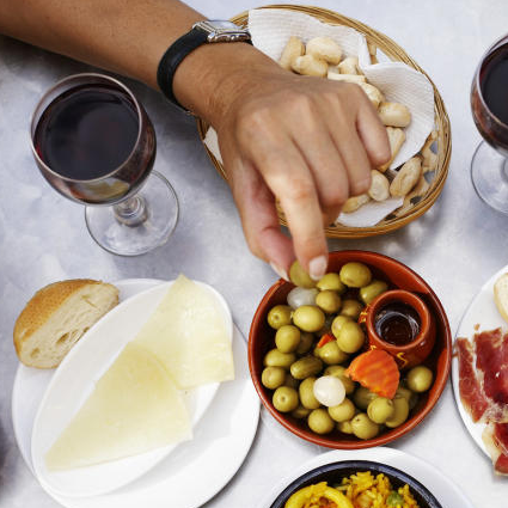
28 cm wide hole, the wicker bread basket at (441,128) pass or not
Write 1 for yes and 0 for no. 1
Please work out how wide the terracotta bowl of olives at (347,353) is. 13.9 cm.
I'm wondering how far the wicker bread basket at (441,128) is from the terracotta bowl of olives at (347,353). 17.2 cm.
